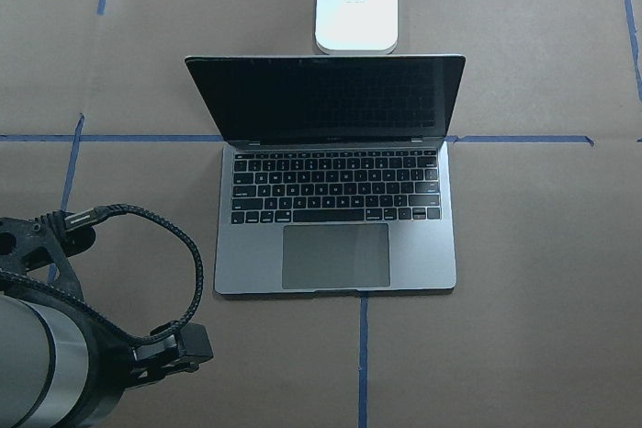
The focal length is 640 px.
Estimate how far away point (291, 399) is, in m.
0.77
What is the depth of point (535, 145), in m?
0.90
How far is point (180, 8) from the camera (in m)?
0.97
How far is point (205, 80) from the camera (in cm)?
92.5
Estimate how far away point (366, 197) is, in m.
0.86
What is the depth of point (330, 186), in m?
0.86
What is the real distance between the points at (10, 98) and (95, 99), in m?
0.12
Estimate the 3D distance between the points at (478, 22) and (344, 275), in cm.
44.2
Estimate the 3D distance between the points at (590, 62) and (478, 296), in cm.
39.5
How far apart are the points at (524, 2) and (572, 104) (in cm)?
18.6
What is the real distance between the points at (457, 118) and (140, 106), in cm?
44.9
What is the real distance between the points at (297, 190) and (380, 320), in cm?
20.5
